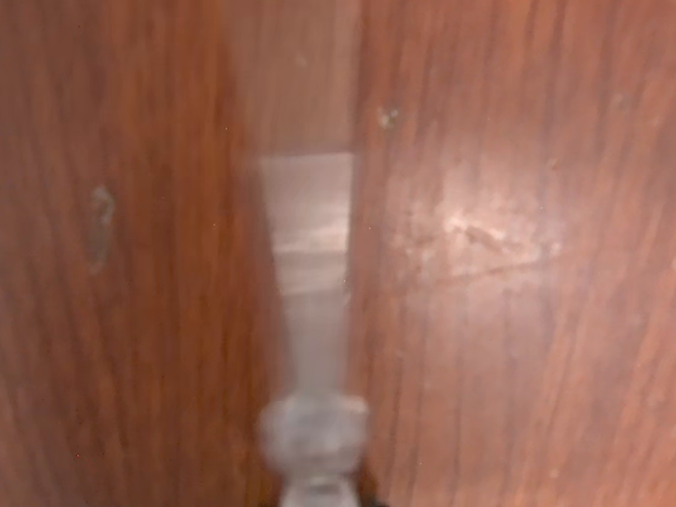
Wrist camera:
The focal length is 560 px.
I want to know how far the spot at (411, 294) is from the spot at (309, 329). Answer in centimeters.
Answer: roughly 1.6 cm
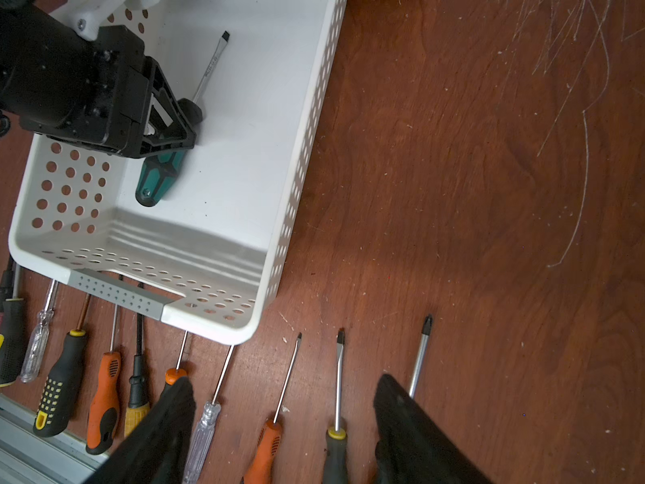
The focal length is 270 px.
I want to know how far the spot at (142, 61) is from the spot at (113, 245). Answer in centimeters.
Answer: roughly 17.7 cm
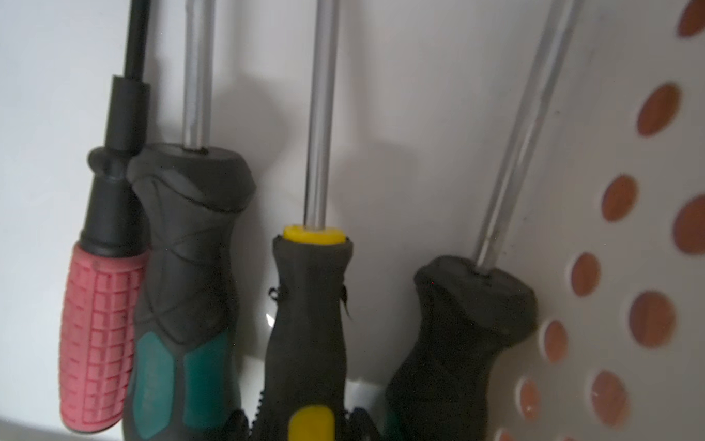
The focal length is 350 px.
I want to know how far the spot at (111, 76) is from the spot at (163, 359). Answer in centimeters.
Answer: roughly 7.0 cm
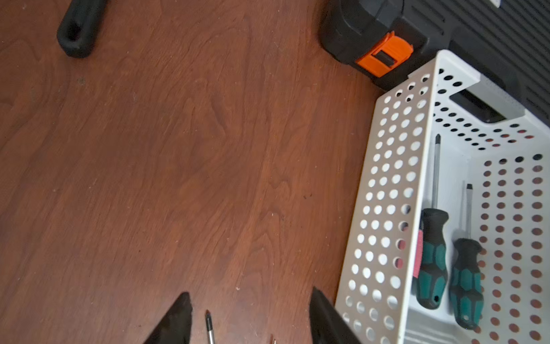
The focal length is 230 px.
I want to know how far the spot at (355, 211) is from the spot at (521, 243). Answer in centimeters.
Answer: roughly 20.5 cm
